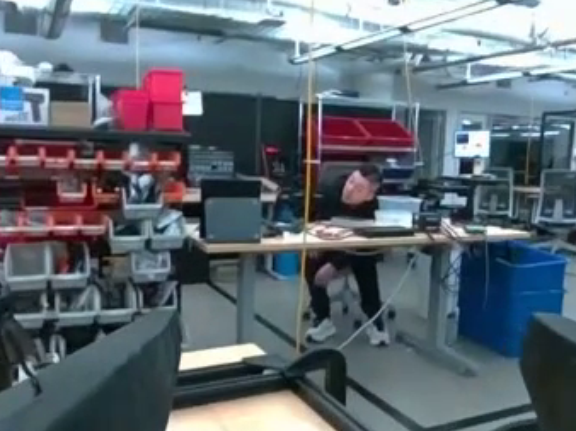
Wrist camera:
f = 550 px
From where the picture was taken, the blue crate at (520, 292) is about 2.983m away.
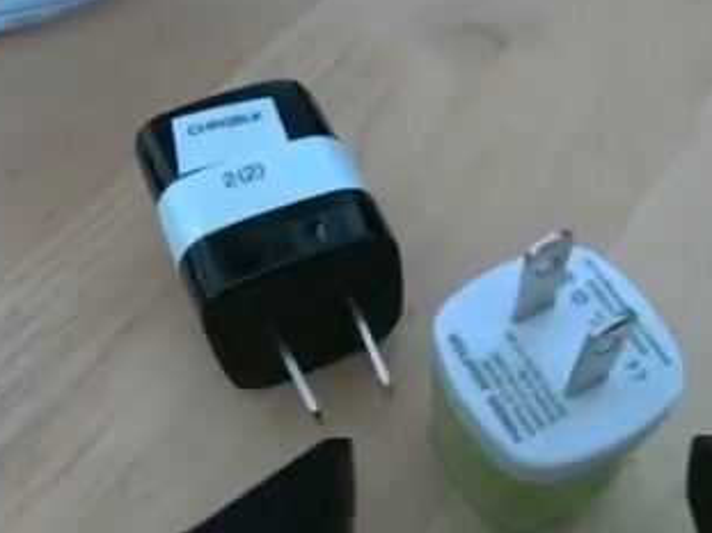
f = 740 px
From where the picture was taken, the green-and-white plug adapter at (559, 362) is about 0.096m away.
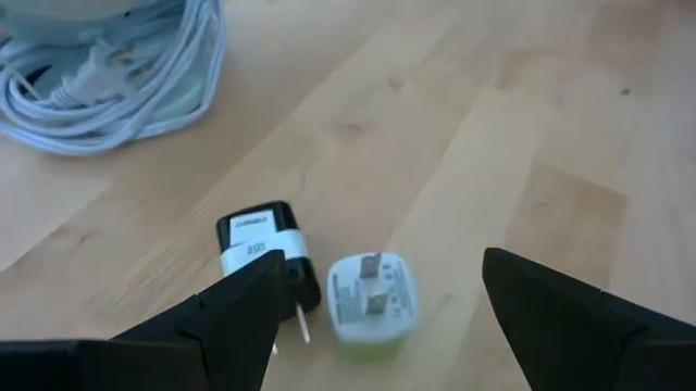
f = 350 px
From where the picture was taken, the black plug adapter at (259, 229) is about 0.135m away.
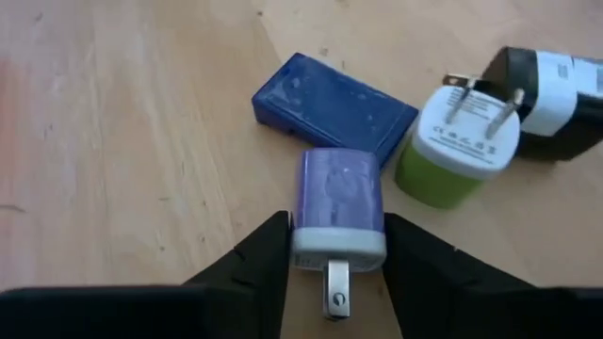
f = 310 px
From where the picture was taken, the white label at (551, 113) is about 0.101m away.
